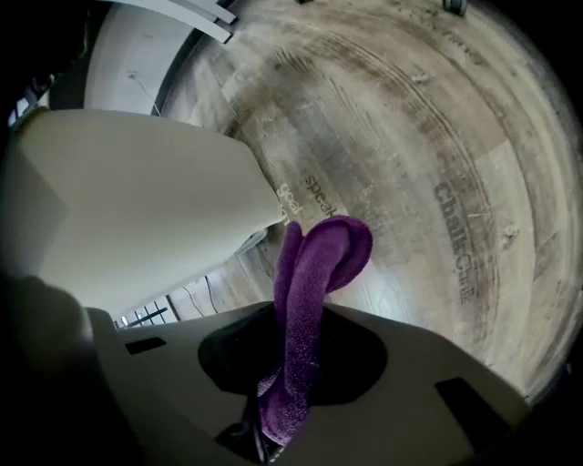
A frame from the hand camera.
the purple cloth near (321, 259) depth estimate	3.4 inches
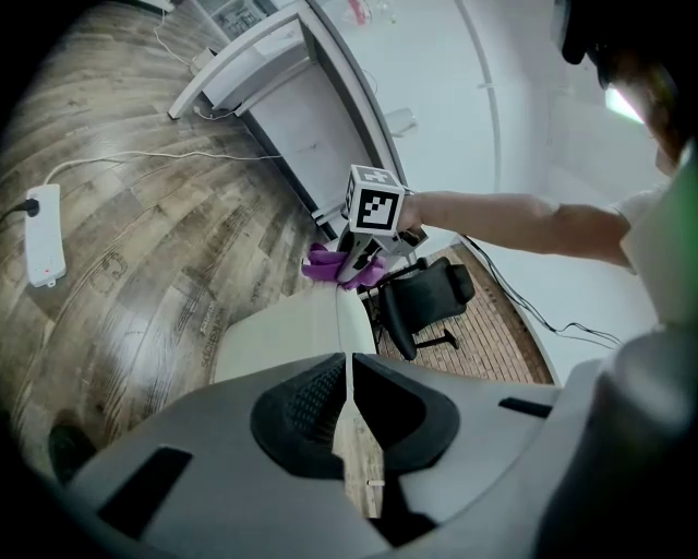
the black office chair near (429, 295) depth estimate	50.3 inches
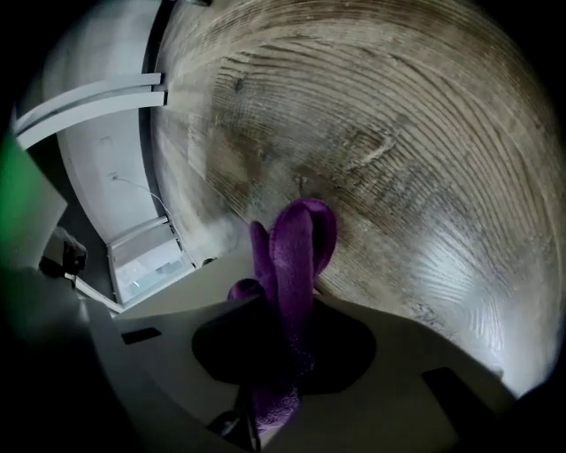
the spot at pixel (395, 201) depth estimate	2.6 inches
